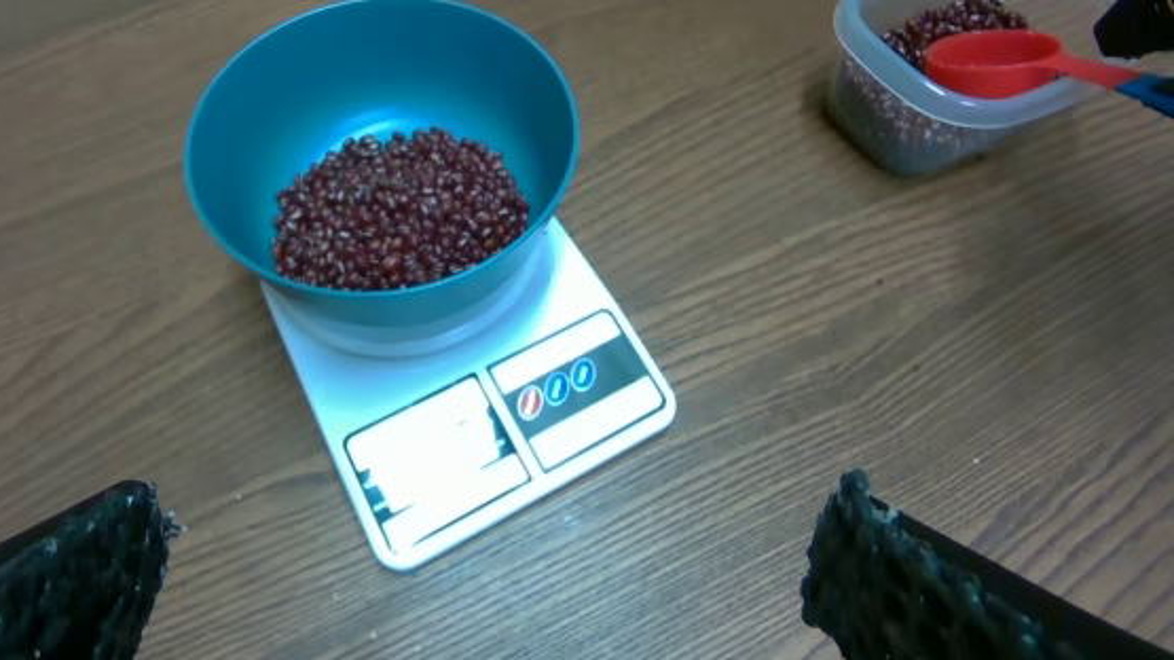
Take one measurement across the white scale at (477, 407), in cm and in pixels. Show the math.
Physical size ≈ 15.1 cm
Edges: (324, 433), (615, 301)
Apparent size = sqrt((615 - 324)^2 + (433 - 301)^2) = 320 px
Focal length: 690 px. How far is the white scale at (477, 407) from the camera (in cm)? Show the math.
Distance = focal length * physical size / apparent size = 690 * 15.1 / 320 = 32.6 cm
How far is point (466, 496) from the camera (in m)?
0.300
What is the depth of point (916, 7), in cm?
41.6
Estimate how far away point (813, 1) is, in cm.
49.2
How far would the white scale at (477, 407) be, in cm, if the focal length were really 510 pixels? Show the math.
Distance = focal length * physical size / apparent size = 510 * 15.1 / 320 = 24.1 cm
